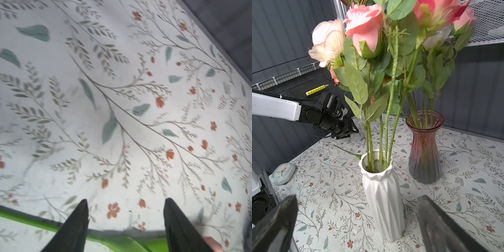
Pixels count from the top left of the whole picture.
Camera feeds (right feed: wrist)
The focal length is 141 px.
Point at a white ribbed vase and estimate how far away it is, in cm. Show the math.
Location: (384, 196)
Edge pixels: (366, 200), (400, 192)
Span in the image = sqrt((400 - 366)**2 + (200 - 192)**2) = 35 px
True span ~ 7.5 cm
Depth = focal length * true span / span in the image = 141 * 7.5 / 35 = 30.2 cm
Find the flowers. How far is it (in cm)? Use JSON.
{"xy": [364, 26], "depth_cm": 17.1}
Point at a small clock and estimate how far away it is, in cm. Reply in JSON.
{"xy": [283, 173], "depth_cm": 65.2}
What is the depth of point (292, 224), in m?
0.084
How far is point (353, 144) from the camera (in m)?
0.742
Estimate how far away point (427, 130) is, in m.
0.364
